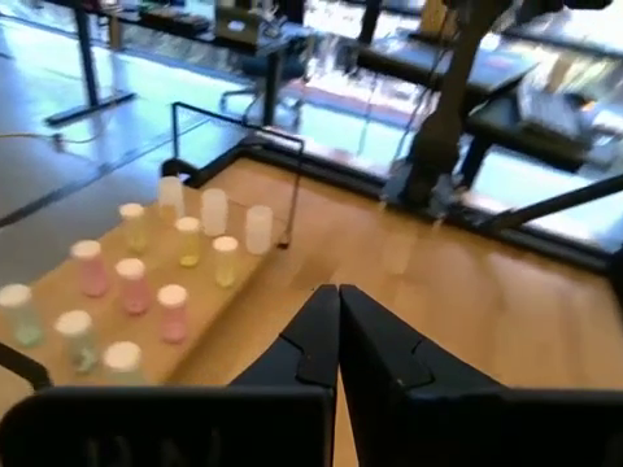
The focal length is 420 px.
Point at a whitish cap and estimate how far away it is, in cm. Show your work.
Pixel: (73, 324)
Opposite edges: (56, 323), (91, 323)
Span in pixels = 91 - 56 = 35 px
Actual span: about 2.8 cm
Distance from the camera = focal length * actual span / span in pixels = 420 * 2.8 / 35 = 33.6 cm
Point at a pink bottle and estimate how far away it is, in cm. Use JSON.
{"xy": [87, 257], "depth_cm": 42.9}
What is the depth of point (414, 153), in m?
0.731
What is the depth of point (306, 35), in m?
2.297
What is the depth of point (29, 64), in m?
3.481
